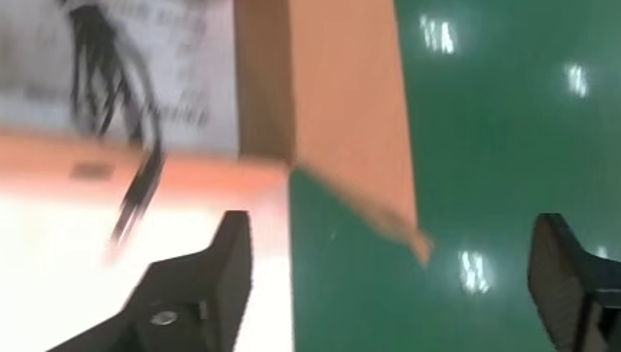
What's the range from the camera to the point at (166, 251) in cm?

Approximately 29.8 centimeters

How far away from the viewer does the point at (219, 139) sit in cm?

Approximately 32.8 centimeters

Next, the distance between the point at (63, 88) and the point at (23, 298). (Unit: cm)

Approximately 9.5 centimeters

